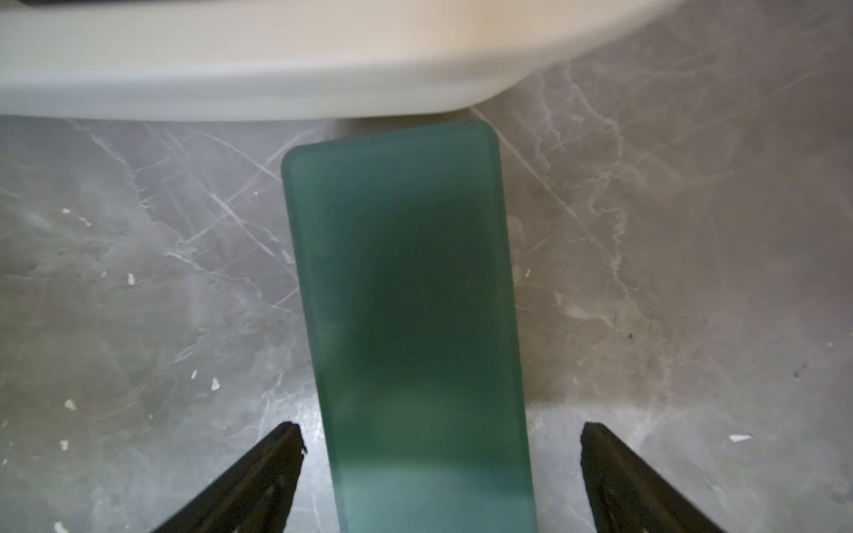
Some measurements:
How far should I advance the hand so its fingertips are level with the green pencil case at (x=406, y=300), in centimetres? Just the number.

2.2

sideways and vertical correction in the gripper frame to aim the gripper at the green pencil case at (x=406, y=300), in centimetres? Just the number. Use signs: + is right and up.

(-0.9, 3.4)

